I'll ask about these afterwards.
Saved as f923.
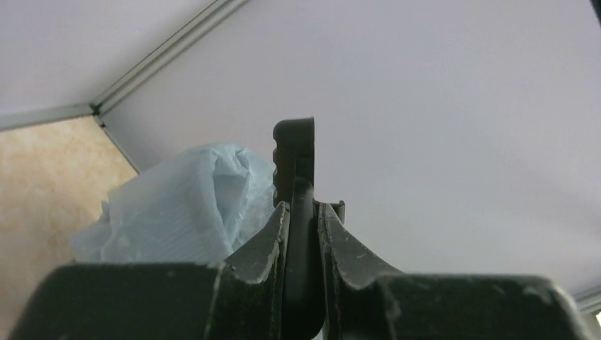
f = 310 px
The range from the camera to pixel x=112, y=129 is 70.8 cm.
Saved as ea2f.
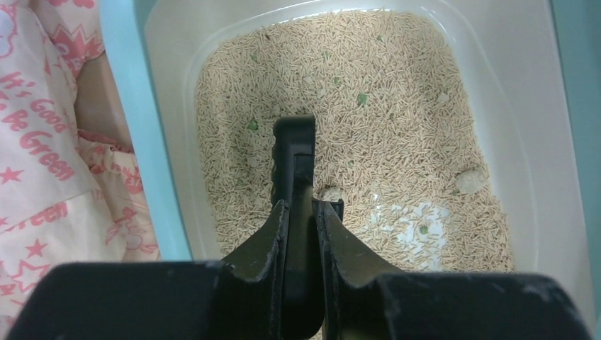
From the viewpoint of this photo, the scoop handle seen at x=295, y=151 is 18.9 cm away.
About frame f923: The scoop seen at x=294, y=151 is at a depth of 19.2 cm.
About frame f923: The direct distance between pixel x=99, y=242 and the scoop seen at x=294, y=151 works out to 23.4 cm.
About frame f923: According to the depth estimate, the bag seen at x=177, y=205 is 27.0 cm from the camera.
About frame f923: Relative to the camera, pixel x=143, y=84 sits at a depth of 67.2 cm.
